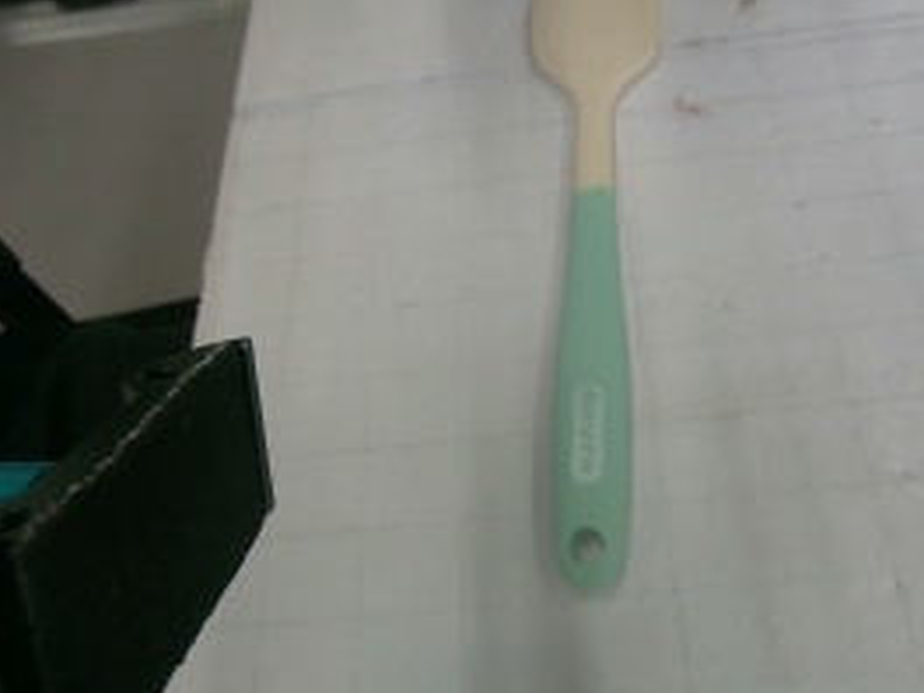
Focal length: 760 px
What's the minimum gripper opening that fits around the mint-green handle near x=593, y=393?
0.7 inches
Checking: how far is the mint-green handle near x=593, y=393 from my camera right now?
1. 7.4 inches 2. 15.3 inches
1. 7.4 inches
